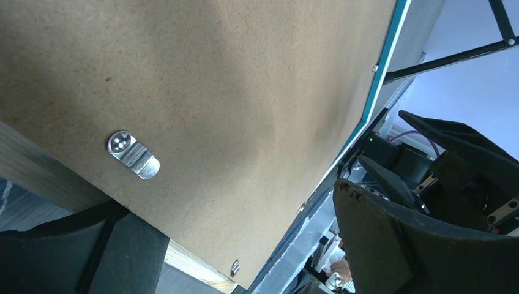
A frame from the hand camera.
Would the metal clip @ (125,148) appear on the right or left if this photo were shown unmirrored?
left
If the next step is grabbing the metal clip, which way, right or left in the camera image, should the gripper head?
left
